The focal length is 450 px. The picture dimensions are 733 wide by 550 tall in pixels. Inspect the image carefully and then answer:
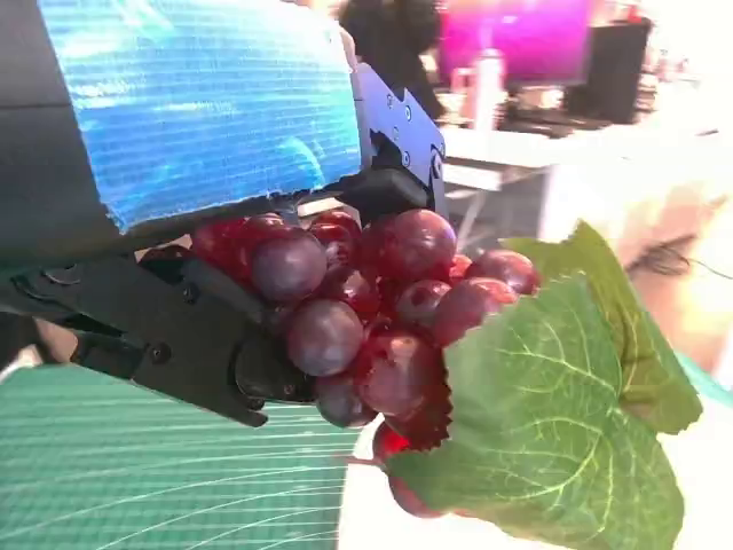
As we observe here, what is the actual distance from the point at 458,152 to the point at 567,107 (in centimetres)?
64.2

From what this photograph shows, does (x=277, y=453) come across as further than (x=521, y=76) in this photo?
No

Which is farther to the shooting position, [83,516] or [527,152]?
[527,152]

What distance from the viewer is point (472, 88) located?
1521mm

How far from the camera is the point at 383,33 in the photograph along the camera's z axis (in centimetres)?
176.3

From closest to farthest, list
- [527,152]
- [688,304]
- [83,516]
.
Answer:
1. [83,516]
2. [527,152]
3. [688,304]

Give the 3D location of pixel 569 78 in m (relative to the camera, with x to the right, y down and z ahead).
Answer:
(0.748, -0.728, 1.625)

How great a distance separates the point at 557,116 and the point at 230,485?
1911mm

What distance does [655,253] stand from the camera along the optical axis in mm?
2485

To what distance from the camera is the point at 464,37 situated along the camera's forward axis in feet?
5.72

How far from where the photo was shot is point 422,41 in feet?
5.89

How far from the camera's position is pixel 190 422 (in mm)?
337

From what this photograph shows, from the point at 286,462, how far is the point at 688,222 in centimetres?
294.3

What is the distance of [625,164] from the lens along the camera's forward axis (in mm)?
1794

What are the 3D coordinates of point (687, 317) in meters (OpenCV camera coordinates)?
(1.372, 0.170, 1.890)

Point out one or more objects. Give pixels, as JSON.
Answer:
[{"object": "leaf", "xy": [561, 401]}]

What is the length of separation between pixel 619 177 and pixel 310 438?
6.235 feet

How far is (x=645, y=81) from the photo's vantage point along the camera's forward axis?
1.63 metres
